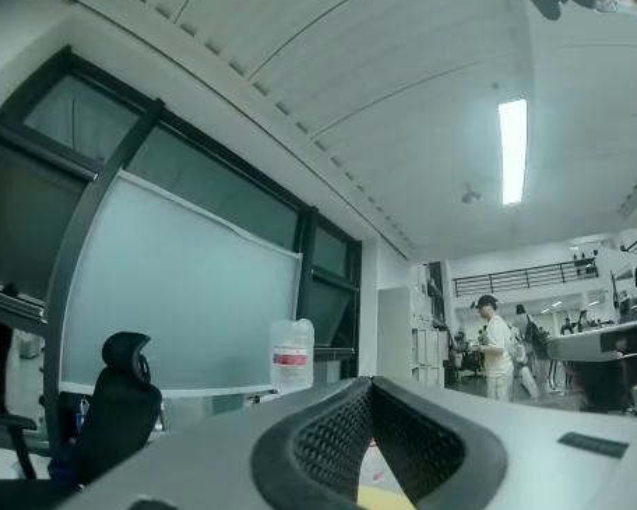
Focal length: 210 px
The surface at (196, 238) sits 143 cm from the camera.
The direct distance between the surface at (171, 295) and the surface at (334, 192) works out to 168 cm.
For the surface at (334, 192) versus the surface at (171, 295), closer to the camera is the surface at (171, 295).
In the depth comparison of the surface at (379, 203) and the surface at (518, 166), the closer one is the surface at (518, 166).
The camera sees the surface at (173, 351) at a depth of 116 cm.
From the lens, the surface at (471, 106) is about 121 cm away.
